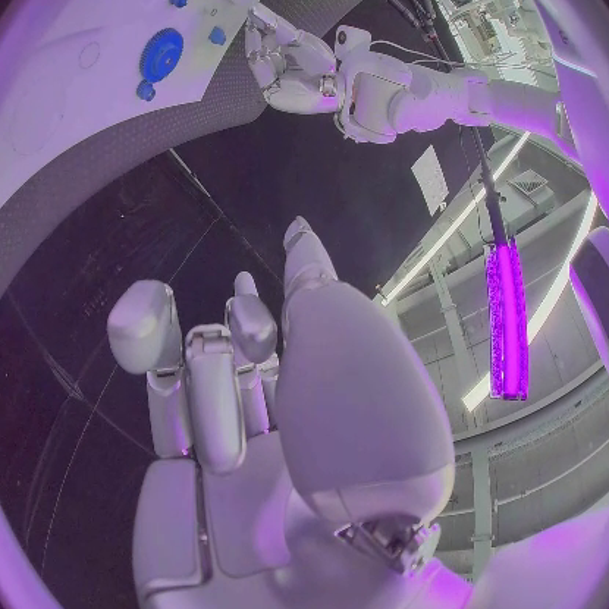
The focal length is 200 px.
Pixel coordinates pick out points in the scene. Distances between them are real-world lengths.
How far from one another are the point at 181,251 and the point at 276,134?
2.080ft

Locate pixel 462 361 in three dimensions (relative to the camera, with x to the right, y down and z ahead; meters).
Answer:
(1.728, 0.489, 1.710)

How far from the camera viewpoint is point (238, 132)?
0.799m

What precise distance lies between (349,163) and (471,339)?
2585 mm

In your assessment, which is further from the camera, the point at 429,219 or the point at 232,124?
the point at 429,219

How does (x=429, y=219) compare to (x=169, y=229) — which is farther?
(x=429, y=219)

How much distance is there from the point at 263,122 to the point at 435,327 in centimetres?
297.6

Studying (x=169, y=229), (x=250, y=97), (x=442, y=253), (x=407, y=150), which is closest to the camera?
(x=250, y=97)

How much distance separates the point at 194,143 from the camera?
771 millimetres

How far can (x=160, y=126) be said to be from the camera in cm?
24.2

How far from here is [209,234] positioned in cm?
89.0

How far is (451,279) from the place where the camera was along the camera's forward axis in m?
2.576

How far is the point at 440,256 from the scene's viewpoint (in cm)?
267.8

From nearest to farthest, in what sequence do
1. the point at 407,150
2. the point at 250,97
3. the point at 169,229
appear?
1. the point at 250,97
2. the point at 169,229
3. the point at 407,150

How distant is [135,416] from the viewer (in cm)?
49.4

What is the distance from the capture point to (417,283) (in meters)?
3.104

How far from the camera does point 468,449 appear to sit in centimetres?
104.9

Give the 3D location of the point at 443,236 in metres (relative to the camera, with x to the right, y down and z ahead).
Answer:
(1.765, -0.696, 2.092)

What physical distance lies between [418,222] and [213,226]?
4.017 ft

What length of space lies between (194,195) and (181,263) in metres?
0.311

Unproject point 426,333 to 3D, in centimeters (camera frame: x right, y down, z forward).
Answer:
(186.2, 35.1, 267.5)

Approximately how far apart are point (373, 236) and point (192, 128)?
40.59 inches

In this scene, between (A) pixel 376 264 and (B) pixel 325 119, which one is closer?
(B) pixel 325 119
